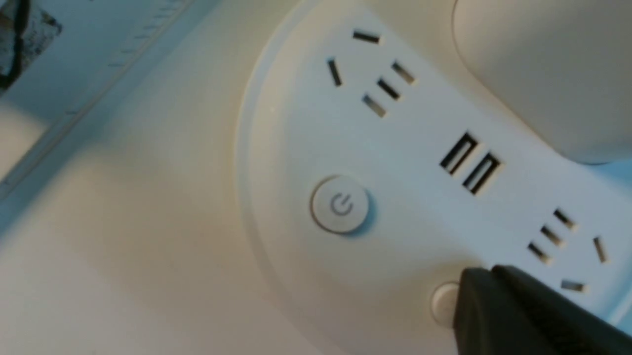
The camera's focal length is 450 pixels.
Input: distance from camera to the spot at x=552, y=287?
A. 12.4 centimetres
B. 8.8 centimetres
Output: A
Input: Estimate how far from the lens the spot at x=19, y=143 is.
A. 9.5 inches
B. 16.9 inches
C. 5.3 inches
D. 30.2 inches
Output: C
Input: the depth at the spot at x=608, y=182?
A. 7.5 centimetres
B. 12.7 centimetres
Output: B
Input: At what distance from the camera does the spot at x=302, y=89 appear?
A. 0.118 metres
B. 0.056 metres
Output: A
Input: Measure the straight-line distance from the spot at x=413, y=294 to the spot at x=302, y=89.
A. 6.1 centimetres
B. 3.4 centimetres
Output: A
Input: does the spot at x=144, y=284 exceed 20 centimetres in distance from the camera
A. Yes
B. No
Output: B
